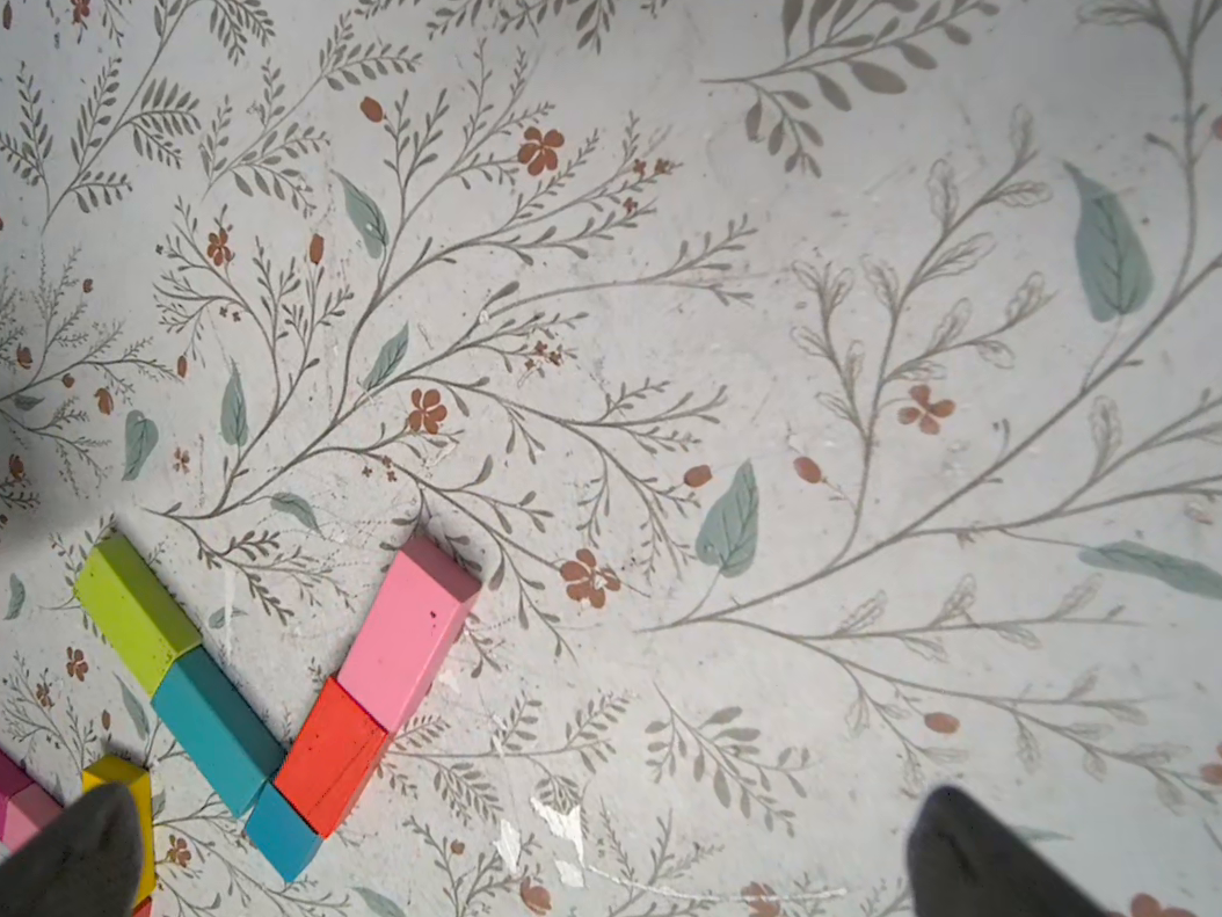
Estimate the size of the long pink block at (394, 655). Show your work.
Physical size ~ 6.5 cm
Edges: (365, 711), (448, 554)
Size in the image = sqrt((448 - 365)**2 + (711 - 554)**2) = 178 px
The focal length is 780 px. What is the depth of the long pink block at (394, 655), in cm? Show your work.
Distance from the camera = focal length * physical size / size in the image = 780 * 6.5 / 178 = 28.5 cm
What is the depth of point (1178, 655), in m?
0.185
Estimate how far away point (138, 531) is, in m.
0.345
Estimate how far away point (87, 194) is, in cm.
33.0
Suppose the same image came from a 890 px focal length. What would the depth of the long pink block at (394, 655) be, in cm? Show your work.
Distance from the camera = focal length * physical size / size in the image = 890 * 6.5 / 178 = 32.5 cm
